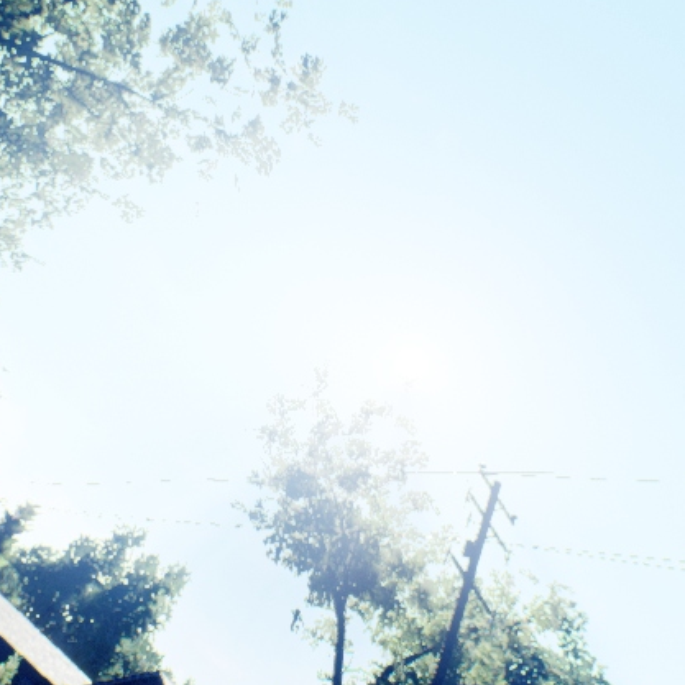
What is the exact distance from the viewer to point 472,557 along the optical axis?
533 inches

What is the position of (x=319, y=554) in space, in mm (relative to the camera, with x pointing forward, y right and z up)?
(21510, -1113, -8292)

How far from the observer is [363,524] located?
23102 mm

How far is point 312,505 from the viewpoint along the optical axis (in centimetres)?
2326

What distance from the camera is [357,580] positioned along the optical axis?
80.0 feet

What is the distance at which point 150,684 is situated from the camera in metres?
27.3

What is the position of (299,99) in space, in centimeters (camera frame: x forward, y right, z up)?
(1582, -143, 763)

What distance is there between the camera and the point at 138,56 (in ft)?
51.3

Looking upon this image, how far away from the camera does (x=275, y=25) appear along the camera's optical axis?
49.6ft

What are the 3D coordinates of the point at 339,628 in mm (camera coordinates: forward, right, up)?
(23223, -369, -11945)

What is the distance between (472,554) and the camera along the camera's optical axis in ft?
44.7

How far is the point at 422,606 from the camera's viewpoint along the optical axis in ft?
77.6
